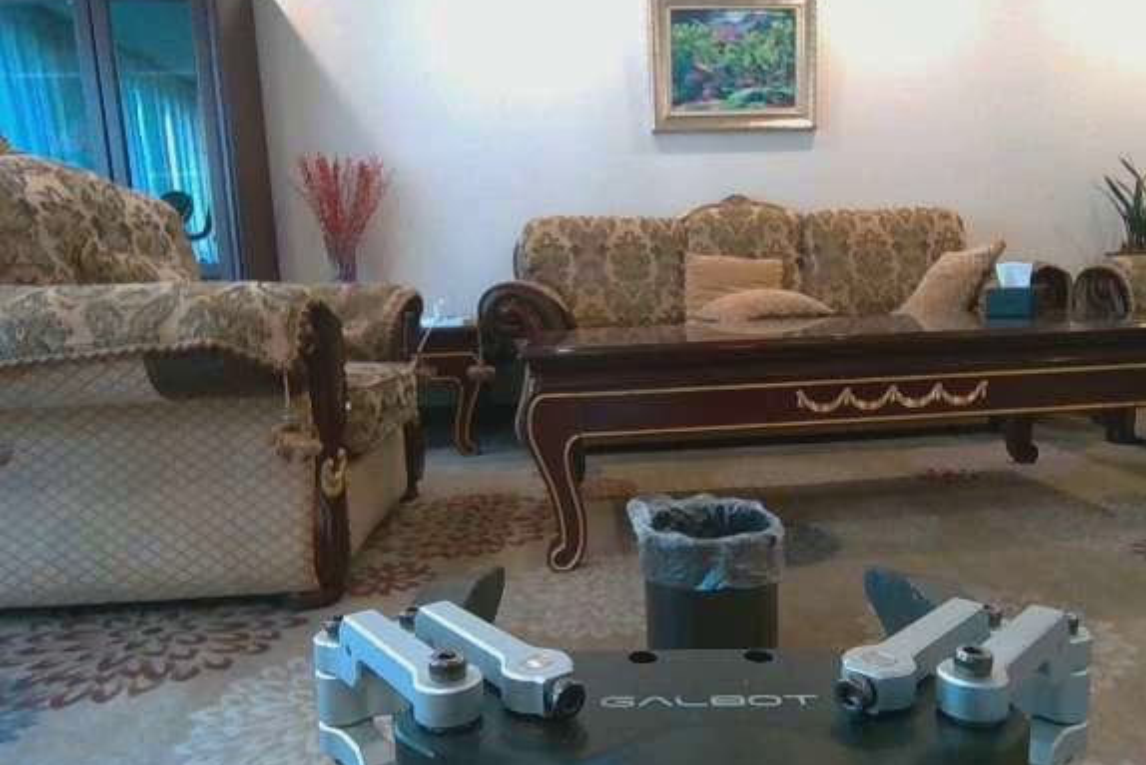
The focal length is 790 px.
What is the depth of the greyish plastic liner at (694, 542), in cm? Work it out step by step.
True span: about 22.6 cm
Edge pixels: (637, 542), (783, 542)
Span in pixels = 783 - 637 = 146 px
Depth = focal length * true span / span in pixels = 790 * 22.6 / 146 = 122.3 cm
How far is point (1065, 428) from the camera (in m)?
3.065
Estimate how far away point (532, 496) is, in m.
2.477
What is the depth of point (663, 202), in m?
3.845
